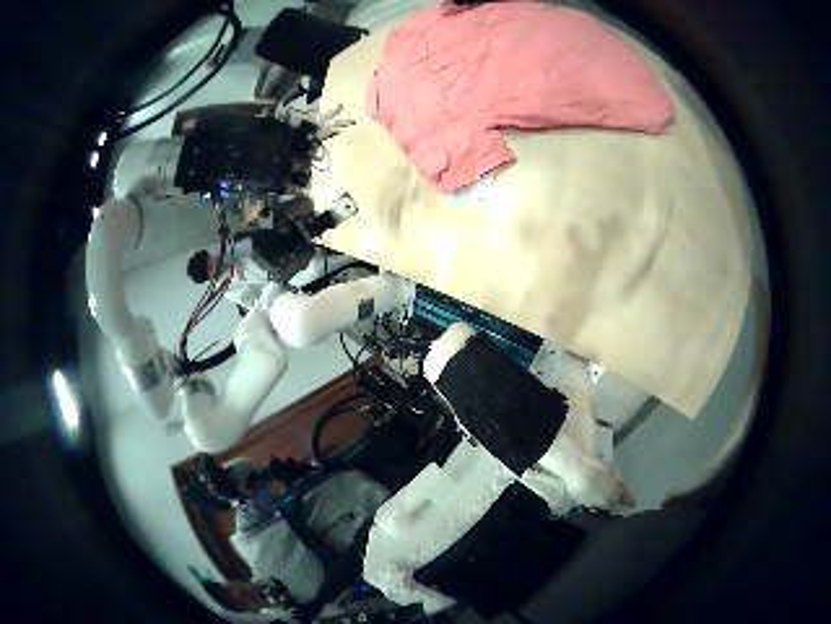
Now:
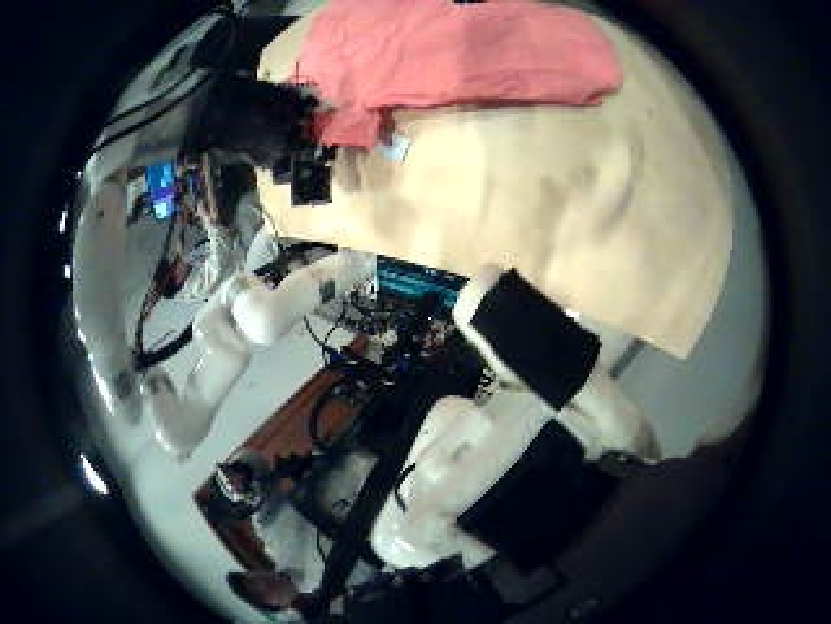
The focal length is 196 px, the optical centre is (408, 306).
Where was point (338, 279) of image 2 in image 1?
[377, 299]
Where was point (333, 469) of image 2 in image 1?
[327, 484]
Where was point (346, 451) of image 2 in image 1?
[345, 468]
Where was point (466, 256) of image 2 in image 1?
[506, 298]
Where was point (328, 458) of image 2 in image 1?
[324, 472]
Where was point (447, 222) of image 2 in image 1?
[493, 263]
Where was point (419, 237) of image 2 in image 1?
[463, 274]
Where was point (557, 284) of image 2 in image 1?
[588, 336]
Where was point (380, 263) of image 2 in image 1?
[418, 291]
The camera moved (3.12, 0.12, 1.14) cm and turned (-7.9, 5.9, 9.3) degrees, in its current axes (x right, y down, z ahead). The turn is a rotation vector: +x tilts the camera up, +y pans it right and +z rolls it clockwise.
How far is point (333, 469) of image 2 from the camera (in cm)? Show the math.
In image 1: (327, 484)
Lens distortion: too large to triangulate
Estimated depth ~ 47.9 cm
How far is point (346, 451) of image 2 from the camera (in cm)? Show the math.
In image 1: (345, 468)
Lens distortion: too large to triangulate
Estimated depth ~ 53.4 cm
